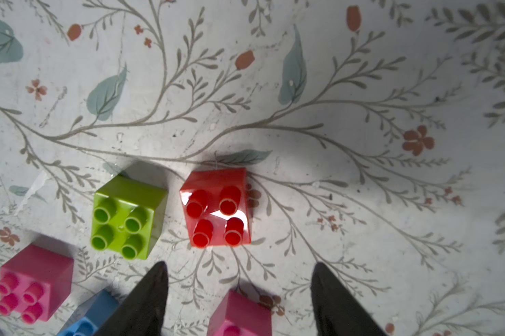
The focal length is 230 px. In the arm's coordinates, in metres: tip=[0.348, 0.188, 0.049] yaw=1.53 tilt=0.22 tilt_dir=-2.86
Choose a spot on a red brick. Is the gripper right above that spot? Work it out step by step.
Red brick: at (215, 207)
Going straight down, the gripper lands at: (246, 240)
Gap right in the picture ≈ -0.015 m
Gap up in the picture ≈ 0.017 m
Picture right, in the arm's axes = (cos(yaw), sin(yaw)) = (cos(1.53), sin(1.53)) = (0.041, 0.999)
Picture up, in the arm's axes = (-sin(yaw), cos(yaw)) = (-0.999, 0.041)
Move = gap right × picture right + gap up × picture up = -0.015 × (0.041, 0.999) + 0.017 × (-0.999, 0.041) = (-0.018, -0.014) m
New position = tip + move = (0.348, 0.188) + (-0.018, -0.014) = (0.330, 0.174) m
Distance to move = √((-0.018)² + (-0.014)²) = 0.023 m
Lined up (within 0.02 m)? 0.023 ≥ 0.02, so no
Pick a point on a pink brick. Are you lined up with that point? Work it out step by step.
Pink brick: at (239, 322)
Going straight down, the gripper lands at: (246, 240)
Gap right in the picture ≈ -0.004 m
Gap up in the picture ≈ -0.056 m
Picture right, in the arm's axes = (cos(yaw), sin(yaw)) = (cos(1.53), sin(1.53)) = (0.041, 0.999)
Picture up, in the arm's axes = (-sin(yaw), cos(yaw)) = (-0.999, 0.041)
Move = gap right × picture right + gap up × picture up = -0.004 × (0.041, 0.999) + (-0.056) × (-0.999, 0.041) = (0.056, -0.006) m
New position = tip + move = (0.348, 0.188) + (0.056, -0.006) = (0.404, 0.182) m
Distance to move = √(0.056² + (-0.006)²) = 0.056 m
Lined up (within 0.02 m)? 0.056 ≥ 0.02, so no
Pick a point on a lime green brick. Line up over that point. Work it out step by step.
Lime green brick: at (126, 216)
Going straight down, the gripper lands at: (246, 240)
Gap right in the picture ≈ -0.061 m
Gap up in the picture ≈ 0.010 m
Picture right, in the arm's axes = (cos(yaw), sin(yaw)) = (cos(1.53), sin(1.53)) = (0.041, 0.999)
Picture up, in the arm's axes = (-sin(yaw), cos(yaw)) = (-0.999, 0.041)
Move = gap right × picture right + gap up × picture up = -0.061 × (0.041, 0.999) + 0.010 × (-0.999, 0.041) = (-0.012, -0.061) m
New position = tip + move = (0.348, 0.188) + (-0.012, -0.061) = (0.336, 0.127) m
Distance to move = √((-0.012)² + (-0.061)²) = 0.062 m
Lined up before moving (within 0.02 m)? 0.062 ≥ 0.02, so no
